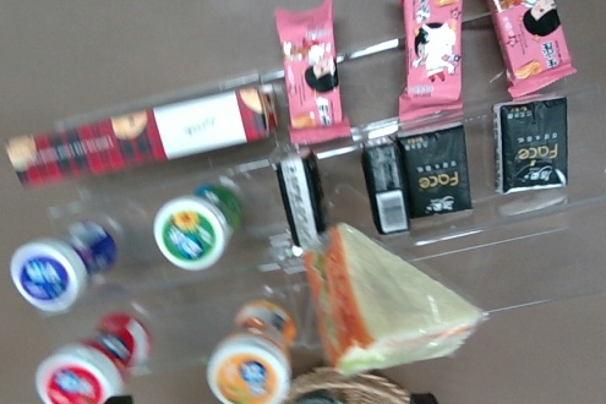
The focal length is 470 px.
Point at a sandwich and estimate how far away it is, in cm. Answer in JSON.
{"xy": [387, 315], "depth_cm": 30.6}
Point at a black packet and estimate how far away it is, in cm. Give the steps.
Pixel: (530, 131)
Endpoints: (530, 101), (533, 188)
Apparent size = √((533 − 530)² + (188 − 101)²) = 87 px
True size ≈ 7.0 cm
Distance = focal length × true size / apparent size = 470 × 7.0 / 87 = 37.8 cm
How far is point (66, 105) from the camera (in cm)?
52.0
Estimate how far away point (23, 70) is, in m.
0.514
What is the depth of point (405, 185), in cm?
38.0
